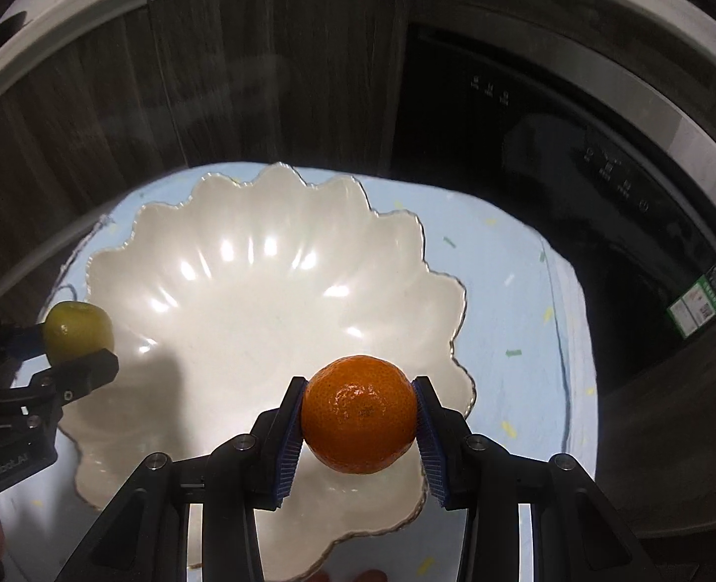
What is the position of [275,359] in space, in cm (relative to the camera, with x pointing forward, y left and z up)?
(21.1, 5.9, -4.9)

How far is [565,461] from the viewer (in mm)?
58

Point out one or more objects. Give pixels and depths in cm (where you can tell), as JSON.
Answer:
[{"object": "orange", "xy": [359, 414], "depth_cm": 9.1}, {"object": "green fruit", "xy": [77, 331]}]

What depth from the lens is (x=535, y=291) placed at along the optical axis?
248 mm

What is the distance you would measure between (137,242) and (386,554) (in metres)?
0.297

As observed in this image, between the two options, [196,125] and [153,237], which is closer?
[153,237]

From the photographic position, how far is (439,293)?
7.13 inches

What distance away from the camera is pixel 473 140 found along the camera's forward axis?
39.4cm

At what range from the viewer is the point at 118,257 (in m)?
0.196

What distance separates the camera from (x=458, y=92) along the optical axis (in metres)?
0.367

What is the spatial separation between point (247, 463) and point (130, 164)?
0.531m

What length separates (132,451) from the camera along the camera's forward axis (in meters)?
0.144

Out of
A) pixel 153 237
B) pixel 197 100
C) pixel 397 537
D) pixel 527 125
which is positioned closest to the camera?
pixel 397 537

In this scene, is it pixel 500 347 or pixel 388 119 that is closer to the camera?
pixel 500 347

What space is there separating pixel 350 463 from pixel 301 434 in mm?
20

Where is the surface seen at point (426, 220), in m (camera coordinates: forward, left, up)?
(0.301, -0.070, 0.072)

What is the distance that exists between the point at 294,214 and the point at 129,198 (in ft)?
0.885

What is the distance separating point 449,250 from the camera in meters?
0.279
